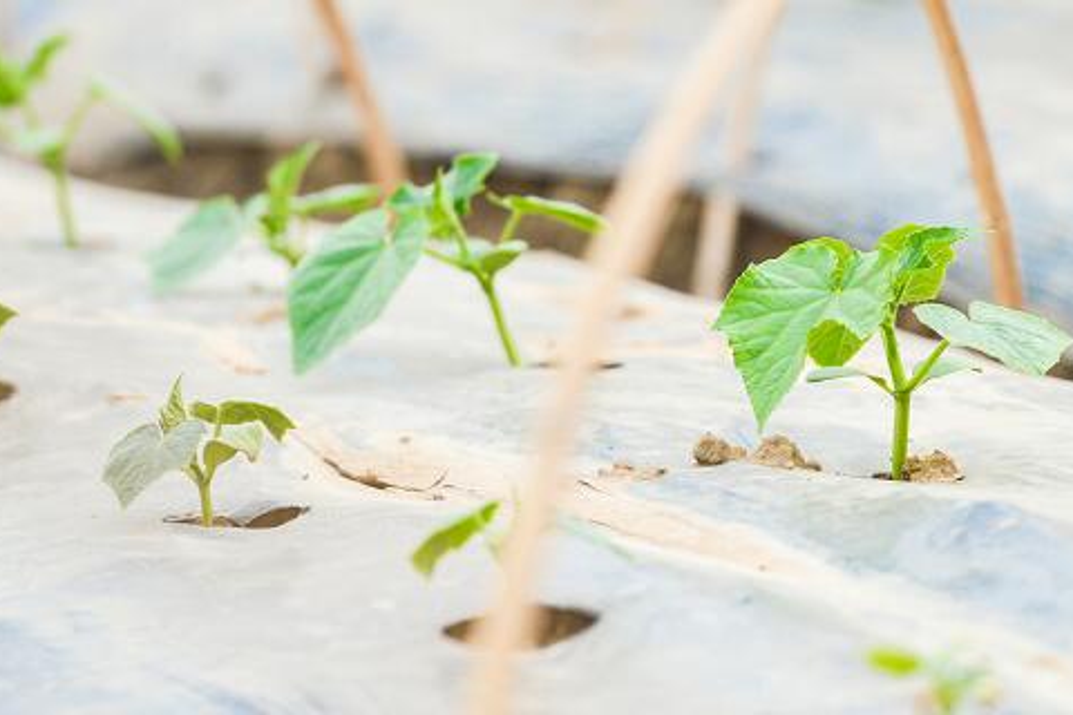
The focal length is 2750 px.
(1) Can you tell how far the green leaf at pixel (799,311) is from the camera (m)? Reply in plain English.
Solution: It's roughly 1.238m from the lens.
(2) Let me check the distance from the green leaf at pixel (799,311) to the spot at pixel (226,606). Measure in m. Reply in plain English.
Solution: Estimated: 0.287m.
(3) what is distance of the spot at pixel (197,584) to the camera
Measure in m. Reply in plain English.
Solution: Maybe 1.168m.
(4) Let me know the depth of the plant in hole at pixel (866,307). Measure in m. Reply in plain English.
Solution: 1.221m, roughly.
(5) So is the spot at pixel (226,606) further from the camera than 2.2m, would you say? Return a boolean.
Solution: false
(6) Is the camera more than 0.6m away from the spot at pixel (982,532)? Return a boolean.
Solution: true
(7) From where this photo was taken, how far away is the spot at pixel (1013,566) (m)? Reply in plain English.
Solution: I'd estimate 1.145m.
